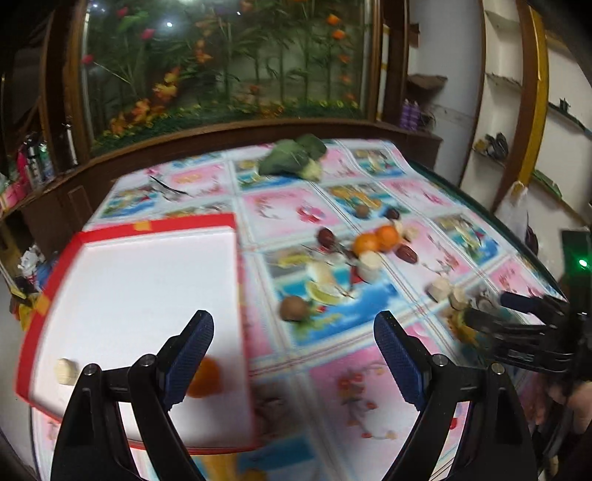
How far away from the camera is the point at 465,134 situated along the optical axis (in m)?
1.048

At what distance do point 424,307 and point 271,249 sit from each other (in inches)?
7.11

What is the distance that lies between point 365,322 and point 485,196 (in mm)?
1436

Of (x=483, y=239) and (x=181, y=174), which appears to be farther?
(x=181, y=174)

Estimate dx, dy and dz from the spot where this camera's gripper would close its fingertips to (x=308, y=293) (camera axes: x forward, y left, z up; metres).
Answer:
(0.084, -0.015, -0.006)

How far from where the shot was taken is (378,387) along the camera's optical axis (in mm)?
143

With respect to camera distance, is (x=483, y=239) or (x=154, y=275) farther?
(x=483, y=239)

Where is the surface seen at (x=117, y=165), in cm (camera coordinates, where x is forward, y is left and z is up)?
(86.9, 91.6, 44.6)

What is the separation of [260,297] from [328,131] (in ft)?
3.999

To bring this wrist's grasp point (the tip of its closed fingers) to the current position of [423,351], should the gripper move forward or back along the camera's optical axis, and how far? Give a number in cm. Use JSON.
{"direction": "back", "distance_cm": 5.9}

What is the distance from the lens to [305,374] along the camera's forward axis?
0.154 meters

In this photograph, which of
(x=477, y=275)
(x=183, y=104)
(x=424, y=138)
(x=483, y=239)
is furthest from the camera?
(x=424, y=138)

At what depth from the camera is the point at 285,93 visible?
1042mm

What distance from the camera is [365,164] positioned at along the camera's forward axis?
49.1cm

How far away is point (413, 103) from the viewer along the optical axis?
107.0 cm

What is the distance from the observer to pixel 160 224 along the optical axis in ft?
0.830

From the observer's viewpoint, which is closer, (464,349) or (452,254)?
(464,349)

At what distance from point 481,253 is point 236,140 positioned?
113.4 centimetres

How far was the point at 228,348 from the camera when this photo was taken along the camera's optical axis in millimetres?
163

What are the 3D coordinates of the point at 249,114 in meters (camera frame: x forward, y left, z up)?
(1.031, 0.231, 0.714)

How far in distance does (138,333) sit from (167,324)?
1.17 inches

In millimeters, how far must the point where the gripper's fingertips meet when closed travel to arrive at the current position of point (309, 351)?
61

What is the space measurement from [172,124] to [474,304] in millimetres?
1300

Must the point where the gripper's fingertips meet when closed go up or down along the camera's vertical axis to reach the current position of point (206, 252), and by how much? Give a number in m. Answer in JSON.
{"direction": "up", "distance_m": 0.033}

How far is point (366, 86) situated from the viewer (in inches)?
42.83

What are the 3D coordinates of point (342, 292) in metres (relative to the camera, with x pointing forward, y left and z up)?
(0.215, -0.047, -0.041)

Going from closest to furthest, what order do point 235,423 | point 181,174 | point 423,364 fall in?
point 423,364 < point 235,423 < point 181,174
